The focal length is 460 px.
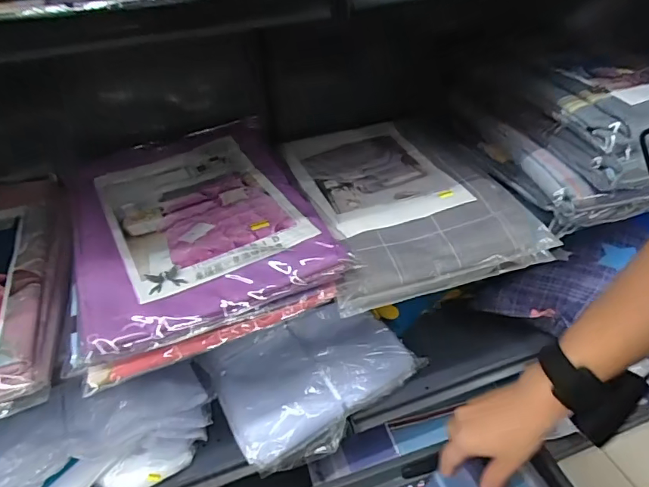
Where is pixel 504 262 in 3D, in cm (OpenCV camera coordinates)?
(22.5, 2.3, 57.3)

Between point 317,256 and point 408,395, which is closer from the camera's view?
point 317,256

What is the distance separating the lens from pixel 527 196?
68.3 centimetres

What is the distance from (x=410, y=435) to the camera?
3.232 feet

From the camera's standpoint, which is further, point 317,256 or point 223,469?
point 223,469

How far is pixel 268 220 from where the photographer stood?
0.562 meters

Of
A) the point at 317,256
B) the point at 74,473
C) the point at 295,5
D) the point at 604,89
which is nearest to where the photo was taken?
the point at 295,5

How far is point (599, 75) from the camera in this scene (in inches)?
25.19

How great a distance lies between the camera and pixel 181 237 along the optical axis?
54.0 cm

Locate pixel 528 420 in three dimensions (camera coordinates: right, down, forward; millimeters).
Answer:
(177, 154, 399)

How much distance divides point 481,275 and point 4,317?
54.6cm

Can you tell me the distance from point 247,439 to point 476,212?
48.5 cm

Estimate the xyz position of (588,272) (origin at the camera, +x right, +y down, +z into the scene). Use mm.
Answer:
(468, 52, 815)

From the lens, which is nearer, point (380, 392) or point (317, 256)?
point (317, 256)

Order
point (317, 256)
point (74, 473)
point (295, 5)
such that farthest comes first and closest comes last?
point (74, 473), point (317, 256), point (295, 5)

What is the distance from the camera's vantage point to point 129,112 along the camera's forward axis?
733 mm

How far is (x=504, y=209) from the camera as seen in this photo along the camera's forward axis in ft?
2.007

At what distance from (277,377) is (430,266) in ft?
1.214

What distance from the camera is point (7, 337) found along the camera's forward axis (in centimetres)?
46.5

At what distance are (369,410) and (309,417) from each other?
12.4 centimetres

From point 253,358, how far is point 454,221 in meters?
0.426

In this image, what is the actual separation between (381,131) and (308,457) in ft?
1.837

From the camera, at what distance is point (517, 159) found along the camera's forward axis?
694 millimetres
